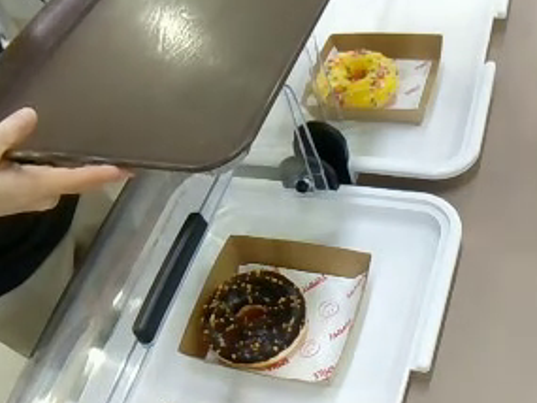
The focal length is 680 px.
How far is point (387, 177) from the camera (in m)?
0.679
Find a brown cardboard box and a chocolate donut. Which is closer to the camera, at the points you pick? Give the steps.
Brown cardboard box: pixel (419, 46), depth ≈ 77.0 cm
Chocolate donut: pixel (255, 317), depth ≈ 58.7 cm
Comparison: 58.7 < 77.0
Closer: chocolate donut
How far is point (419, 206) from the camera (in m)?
0.628
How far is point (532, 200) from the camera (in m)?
0.638
